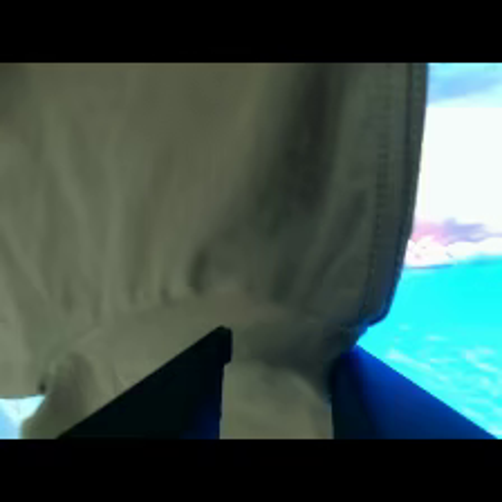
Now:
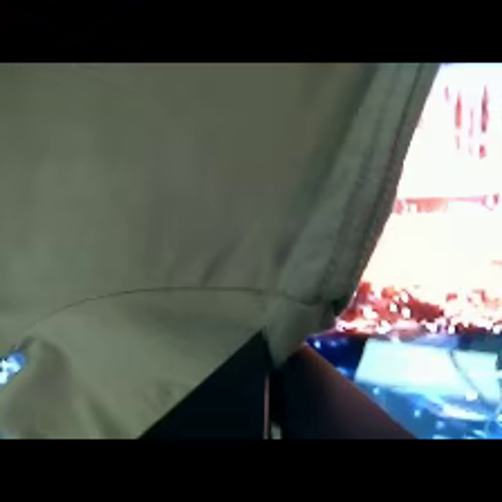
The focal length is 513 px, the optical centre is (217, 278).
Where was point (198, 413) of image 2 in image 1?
on the gripper
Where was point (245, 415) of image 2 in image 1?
on the gripper
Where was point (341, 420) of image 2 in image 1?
on the gripper
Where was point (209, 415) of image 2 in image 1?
on the gripper
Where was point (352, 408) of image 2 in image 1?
on the gripper
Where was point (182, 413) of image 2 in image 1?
on the gripper
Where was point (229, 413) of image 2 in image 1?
on the gripper
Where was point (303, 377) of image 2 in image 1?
on the gripper
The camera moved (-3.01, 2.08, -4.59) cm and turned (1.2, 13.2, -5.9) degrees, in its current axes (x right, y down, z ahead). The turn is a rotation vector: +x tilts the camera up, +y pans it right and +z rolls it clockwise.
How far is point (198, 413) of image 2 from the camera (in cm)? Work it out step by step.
In image 1: it moves with the camera, so can't triangulate
Depth by eye ~ 10.8 cm
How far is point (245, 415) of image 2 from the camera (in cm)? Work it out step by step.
In image 1: it moves with the camera, so can't triangulate
Depth by eye ~ 10.7 cm
